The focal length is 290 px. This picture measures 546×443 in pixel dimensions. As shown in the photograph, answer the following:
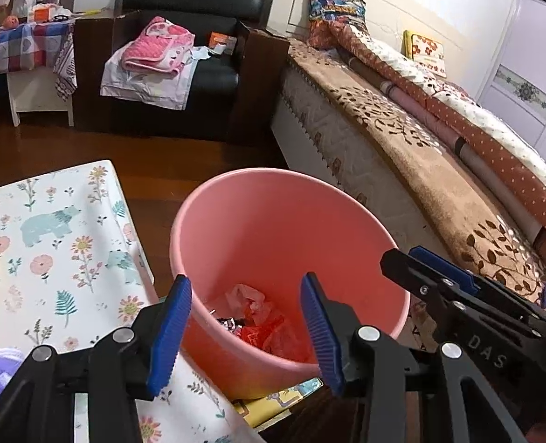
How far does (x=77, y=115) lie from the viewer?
1.015 meters

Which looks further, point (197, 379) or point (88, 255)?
point (88, 255)

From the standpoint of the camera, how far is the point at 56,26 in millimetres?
713

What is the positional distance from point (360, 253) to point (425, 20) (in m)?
2.184

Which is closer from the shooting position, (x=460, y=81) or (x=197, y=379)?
(x=197, y=379)

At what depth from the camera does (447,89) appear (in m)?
0.725

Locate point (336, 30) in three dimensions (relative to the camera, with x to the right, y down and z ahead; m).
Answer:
(0.340, -0.939, 1.179)

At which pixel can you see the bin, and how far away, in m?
[297, 196], 0.338 m

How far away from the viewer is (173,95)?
1.012m

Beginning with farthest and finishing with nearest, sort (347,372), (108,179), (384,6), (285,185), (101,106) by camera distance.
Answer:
(384,6) > (101,106) > (285,185) > (108,179) > (347,372)

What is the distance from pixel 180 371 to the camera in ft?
0.559

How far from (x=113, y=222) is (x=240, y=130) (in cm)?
110.0

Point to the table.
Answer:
[31, 247]

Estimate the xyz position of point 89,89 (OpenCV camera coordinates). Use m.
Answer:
(-0.771, -0.559, 0.942)

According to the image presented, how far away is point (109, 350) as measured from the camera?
0.210 ft

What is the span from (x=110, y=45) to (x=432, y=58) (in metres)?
1.989

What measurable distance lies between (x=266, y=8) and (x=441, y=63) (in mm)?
1296

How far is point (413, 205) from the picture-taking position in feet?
1.730

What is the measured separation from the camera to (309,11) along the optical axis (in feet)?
4.531
